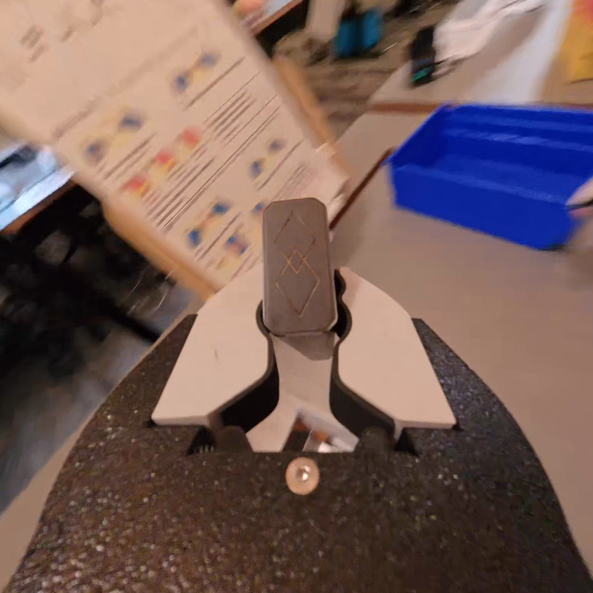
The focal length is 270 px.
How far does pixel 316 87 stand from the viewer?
2715 millimetres

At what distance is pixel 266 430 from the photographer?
1.285 ft

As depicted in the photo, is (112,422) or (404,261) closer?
(112,422)

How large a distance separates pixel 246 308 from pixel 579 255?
0.534 metres

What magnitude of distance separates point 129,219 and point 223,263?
0.370ft

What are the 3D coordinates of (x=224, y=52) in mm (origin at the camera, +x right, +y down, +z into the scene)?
(-94, -320, 349)

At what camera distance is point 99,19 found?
286mm

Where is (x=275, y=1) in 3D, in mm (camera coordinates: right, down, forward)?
(-133, -1898, 1694)

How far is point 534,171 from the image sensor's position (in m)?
0.490

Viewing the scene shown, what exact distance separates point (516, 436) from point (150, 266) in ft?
6.856

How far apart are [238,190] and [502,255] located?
425 mm

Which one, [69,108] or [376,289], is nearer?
[376,289]

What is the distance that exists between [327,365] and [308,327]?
35.0cm

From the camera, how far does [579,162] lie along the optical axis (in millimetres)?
442

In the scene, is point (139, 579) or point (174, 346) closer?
point (139, 579)

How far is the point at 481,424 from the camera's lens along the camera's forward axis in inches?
2.39

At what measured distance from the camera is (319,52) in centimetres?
316.2

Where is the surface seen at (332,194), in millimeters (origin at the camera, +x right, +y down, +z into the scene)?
(61, -175, 453)

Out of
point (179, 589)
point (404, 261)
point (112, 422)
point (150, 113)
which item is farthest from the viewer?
point (404, 261)

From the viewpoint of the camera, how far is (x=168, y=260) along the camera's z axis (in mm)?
328

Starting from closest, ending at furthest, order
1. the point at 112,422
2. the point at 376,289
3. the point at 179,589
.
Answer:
the point at 179,589 < the point at 112,422 < the point at 376,289

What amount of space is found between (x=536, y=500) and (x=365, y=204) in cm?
59.5

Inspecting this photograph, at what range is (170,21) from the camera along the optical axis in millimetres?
318
